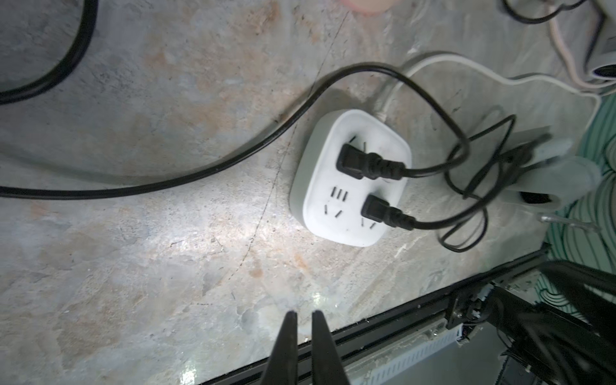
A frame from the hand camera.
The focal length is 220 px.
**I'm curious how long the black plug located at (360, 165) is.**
0.048 m

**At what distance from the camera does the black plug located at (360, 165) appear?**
0.154 m

